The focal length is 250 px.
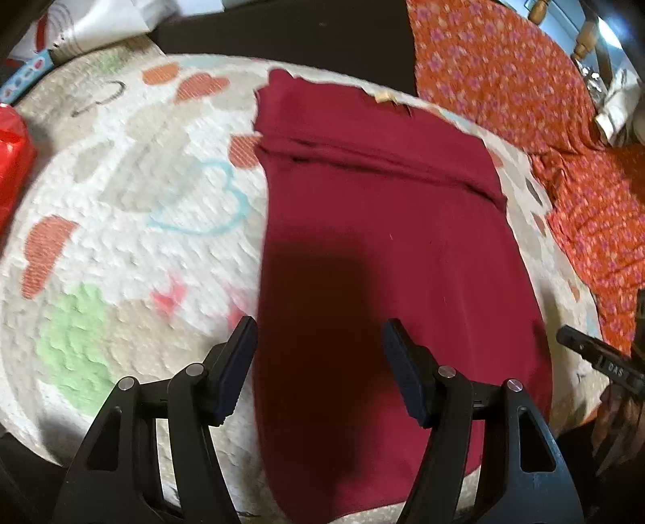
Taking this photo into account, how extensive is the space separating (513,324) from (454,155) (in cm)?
24.5

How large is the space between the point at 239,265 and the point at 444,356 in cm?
18.1

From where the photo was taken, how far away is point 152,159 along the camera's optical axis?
8.39 inches

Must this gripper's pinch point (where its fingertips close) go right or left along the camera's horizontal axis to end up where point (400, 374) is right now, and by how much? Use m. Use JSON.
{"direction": "right", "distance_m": 0.032}

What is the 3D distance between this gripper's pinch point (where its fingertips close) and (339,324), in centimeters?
4.6

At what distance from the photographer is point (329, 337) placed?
0.167m

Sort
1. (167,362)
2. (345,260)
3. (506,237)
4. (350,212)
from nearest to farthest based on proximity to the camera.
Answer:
(167,362)
(345,260)
(350,212)
(506,237)

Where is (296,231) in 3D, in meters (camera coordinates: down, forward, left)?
(-0.027, 0.200, 0.018)

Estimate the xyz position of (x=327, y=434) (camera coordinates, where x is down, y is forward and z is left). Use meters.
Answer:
(0.110, 0.135, -0.006)

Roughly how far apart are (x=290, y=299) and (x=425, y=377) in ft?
0.380

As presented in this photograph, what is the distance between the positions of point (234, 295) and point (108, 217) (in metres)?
0.155

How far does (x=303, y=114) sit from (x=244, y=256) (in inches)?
6.60

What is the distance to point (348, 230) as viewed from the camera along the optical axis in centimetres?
21.3

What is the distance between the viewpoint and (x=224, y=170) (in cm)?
23.2

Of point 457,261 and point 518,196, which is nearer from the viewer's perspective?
point 457,261

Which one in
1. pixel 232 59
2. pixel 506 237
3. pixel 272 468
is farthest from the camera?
pixel 232 59

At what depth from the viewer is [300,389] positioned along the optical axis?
0.477ft

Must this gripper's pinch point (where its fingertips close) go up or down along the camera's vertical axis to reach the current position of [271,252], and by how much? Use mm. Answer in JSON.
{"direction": "up", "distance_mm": 44}

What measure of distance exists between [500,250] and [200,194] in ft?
1.179

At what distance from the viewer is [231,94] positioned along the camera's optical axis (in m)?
0.288

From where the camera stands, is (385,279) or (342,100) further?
(342,100)

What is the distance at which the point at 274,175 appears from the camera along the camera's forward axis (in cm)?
22.5

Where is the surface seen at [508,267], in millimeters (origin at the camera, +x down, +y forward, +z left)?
(2, 255, -245)

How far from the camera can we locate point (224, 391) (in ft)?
0.224

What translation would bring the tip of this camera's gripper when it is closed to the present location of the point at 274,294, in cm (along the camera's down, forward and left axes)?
(-1.4, 4.0, 3.1)

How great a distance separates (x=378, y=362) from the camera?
6.53 inches

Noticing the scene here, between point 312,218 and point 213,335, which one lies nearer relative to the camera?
point 213,335
